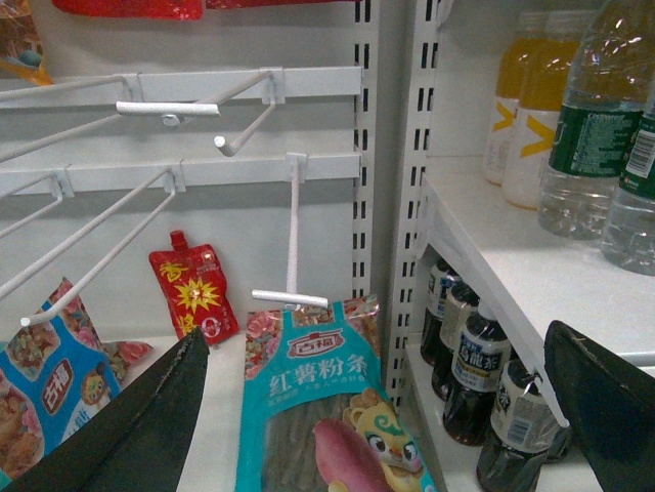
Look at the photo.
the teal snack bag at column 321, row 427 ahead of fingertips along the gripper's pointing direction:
198 millimetres
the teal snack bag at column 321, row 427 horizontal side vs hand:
left
